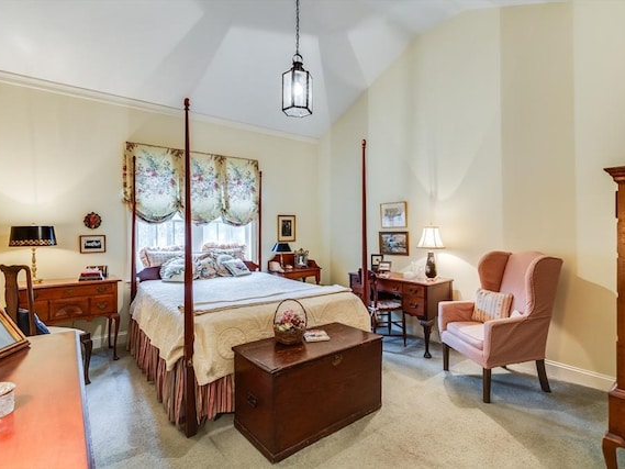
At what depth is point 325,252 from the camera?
592 centimetres

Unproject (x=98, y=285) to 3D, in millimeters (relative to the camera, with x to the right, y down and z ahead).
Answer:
(-2174, 514, 3606)

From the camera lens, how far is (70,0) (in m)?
2.97

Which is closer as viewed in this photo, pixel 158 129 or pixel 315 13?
pixel 315 13

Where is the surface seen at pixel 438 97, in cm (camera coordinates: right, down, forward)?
(149, -162, 409)

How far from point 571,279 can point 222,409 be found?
3062 mm

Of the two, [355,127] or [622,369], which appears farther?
[355,127]

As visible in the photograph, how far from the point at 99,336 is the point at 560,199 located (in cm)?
497

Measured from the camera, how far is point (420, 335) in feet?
14.3

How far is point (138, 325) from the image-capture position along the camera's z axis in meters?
3.56

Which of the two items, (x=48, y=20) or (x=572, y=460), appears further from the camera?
(x=48, y=20)

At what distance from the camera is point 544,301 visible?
281 cm

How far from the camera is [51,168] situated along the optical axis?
377 centimetres

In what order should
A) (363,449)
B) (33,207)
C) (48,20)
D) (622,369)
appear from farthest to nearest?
(33,207)
(48,20)
(363,449)
(622,369)

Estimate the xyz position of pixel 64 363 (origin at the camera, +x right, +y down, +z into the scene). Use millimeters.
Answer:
(-970, 503, 1391)

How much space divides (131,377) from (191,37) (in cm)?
341

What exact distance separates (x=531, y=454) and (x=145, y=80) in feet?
15.8

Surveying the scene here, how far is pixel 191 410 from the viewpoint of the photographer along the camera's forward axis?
231 cm

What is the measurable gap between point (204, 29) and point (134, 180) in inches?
74.5

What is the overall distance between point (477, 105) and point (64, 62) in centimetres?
424

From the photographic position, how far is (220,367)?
7.80 feet

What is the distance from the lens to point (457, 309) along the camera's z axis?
3338 mm

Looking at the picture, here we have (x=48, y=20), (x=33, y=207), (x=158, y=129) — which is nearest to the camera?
(x=48, y=20)
